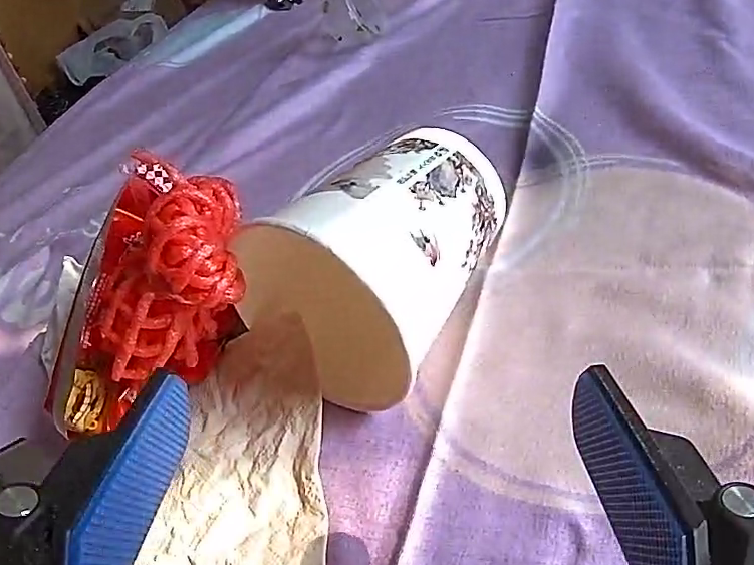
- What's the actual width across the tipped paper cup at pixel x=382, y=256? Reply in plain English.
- It measures about 60 mm.
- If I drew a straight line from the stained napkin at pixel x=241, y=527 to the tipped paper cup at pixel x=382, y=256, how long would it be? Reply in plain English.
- That's roughly 94 mm.
